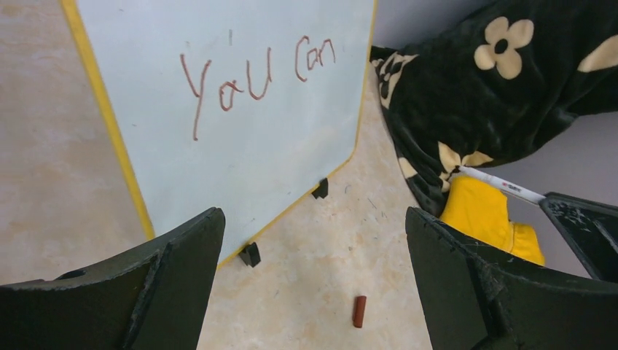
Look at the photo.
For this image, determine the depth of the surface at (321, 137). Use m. About 0.42 meters.
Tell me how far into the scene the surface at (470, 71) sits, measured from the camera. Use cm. About 57 centimeters.
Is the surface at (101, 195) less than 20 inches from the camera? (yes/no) Yes.
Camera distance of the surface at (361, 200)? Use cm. About 53 centimeters.
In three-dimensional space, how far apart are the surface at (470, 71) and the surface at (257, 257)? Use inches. About 20 inches.
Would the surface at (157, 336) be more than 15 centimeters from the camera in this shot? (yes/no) No.
